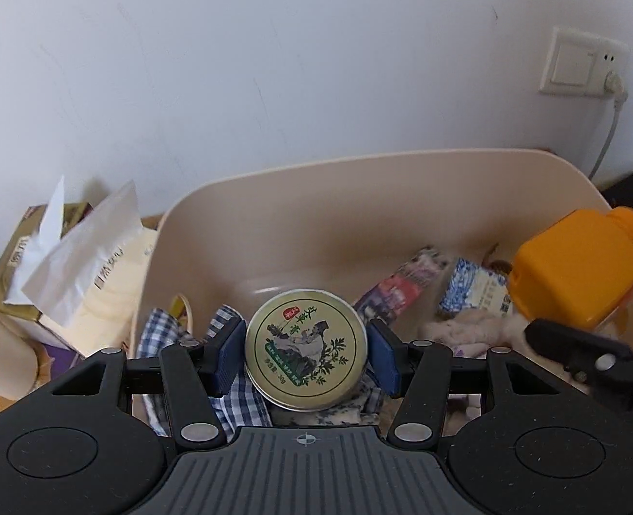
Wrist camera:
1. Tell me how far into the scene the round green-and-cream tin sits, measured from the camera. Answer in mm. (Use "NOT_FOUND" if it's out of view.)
Close to 123 millimeters.
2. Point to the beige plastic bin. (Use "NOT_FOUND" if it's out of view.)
<357, 185>
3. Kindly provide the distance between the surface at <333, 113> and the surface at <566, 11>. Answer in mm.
Somewhere around 308 millimeters.
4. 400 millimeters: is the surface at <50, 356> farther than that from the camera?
No.
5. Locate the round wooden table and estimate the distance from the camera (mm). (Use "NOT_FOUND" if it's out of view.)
NOT_FOUND
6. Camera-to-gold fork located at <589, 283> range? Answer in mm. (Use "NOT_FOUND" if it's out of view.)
NOT_FOUND
